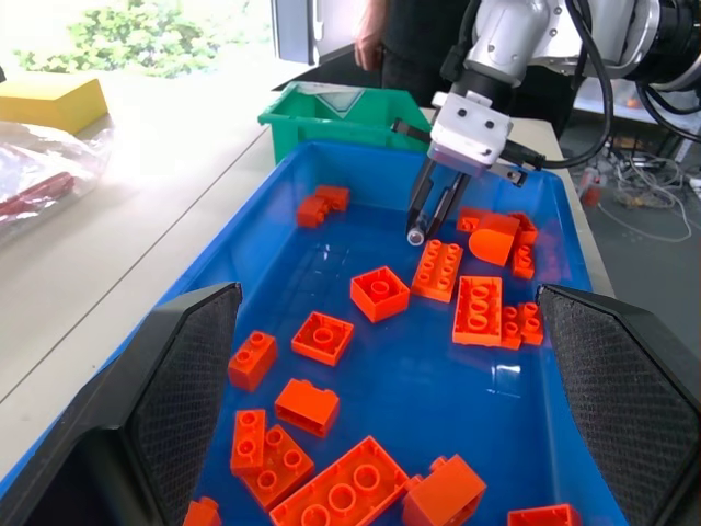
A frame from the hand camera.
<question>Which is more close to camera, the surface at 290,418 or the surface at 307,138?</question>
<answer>The surface at 290,418</answer>
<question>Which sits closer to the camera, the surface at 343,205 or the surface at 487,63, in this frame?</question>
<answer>The surface at 487,63</answer>
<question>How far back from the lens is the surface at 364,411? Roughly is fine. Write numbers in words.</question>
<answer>Twenty-four centimetres</answer>
